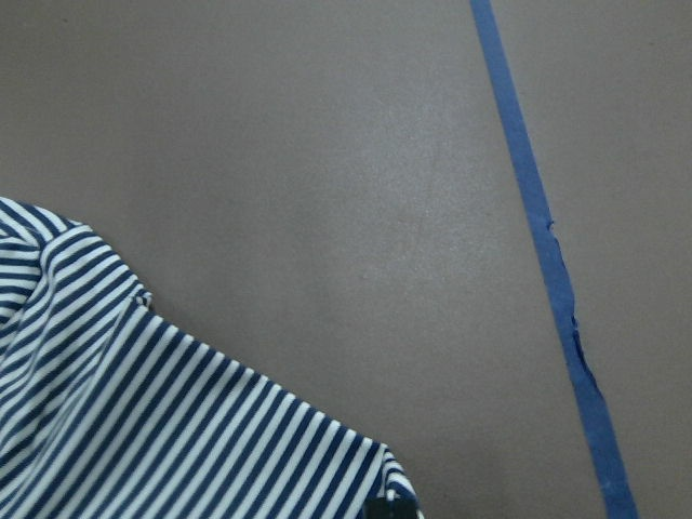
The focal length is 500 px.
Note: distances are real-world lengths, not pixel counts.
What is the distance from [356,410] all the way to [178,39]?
204 mm

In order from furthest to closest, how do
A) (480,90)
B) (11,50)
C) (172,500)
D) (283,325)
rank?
(11,50) → (480,90) → (283,325) → (172,500)

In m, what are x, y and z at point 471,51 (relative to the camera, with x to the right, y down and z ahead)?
(0.061, -0.101, 0.245)

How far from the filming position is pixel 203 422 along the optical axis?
0.571 ft

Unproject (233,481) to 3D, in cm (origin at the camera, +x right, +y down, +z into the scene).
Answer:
(-3.8, 7.5, 16.7)

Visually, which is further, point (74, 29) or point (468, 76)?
point (74, 29)

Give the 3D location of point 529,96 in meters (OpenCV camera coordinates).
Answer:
(0.085, -0.075, 0.232)

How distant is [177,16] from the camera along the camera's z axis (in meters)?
0.262

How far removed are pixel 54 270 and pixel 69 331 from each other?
25 mm

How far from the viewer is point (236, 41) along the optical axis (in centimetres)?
25.4

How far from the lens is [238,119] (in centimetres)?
23.4

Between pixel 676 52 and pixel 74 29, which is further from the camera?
pixel 74 29

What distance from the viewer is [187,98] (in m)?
0.240

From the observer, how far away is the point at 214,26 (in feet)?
0.848

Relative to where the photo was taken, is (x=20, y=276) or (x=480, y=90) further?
(x=480, y=90)

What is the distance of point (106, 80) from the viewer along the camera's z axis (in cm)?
24.7

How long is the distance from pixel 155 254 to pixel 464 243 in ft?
0.421

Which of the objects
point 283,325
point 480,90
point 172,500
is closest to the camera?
point 172,500

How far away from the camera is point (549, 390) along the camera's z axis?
18.0cm

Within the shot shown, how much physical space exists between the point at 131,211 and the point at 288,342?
0.092 m

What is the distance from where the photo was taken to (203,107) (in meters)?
0.238

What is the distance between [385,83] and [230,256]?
111 millimetres

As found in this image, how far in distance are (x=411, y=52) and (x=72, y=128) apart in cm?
16.6
